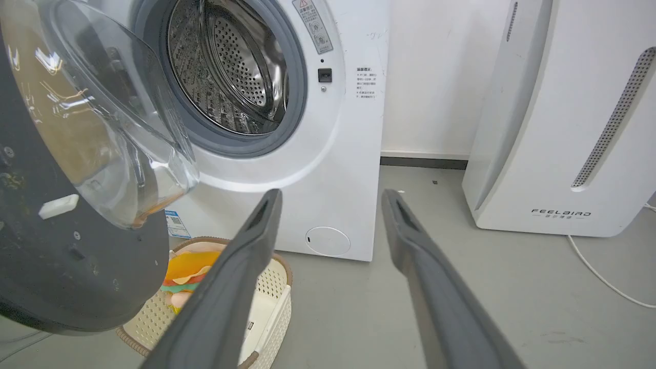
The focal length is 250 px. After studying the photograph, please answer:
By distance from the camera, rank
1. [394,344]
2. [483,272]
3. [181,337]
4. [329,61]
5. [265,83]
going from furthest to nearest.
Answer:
[265,83], [483,272], [394,344], [329,61], [181,337]

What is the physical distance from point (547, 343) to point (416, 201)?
47.4cm

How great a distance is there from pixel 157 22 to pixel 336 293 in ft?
2.181

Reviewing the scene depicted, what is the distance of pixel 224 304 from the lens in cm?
6.4

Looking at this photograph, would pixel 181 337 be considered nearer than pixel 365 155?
Yes

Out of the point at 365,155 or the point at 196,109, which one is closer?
the point at 365,155

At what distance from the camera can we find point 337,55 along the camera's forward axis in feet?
1.251

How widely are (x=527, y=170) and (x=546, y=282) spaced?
276mm

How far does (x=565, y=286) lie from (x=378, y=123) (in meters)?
0.609

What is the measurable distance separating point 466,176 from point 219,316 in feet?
2.949

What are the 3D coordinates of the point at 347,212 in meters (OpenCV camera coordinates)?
(0.046, 0.069, 0.550)

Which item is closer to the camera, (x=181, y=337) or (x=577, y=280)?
(x=181, y=337)

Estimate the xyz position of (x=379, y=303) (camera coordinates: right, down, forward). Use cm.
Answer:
(12.3, 28.2, 57.8)

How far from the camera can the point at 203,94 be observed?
2.396 feet

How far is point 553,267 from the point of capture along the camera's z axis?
612mm

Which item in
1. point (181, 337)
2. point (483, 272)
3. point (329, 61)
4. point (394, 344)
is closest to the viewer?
point (181, 337)

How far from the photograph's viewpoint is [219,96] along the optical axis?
2.585 ft

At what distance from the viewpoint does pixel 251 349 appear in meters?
0.499

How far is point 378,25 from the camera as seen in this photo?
337mm

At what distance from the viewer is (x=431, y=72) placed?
801 mm

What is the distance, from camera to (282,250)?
2.228 feet

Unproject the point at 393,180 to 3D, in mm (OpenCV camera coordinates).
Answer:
(257, -5, 962)

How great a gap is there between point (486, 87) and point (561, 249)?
0.515 m
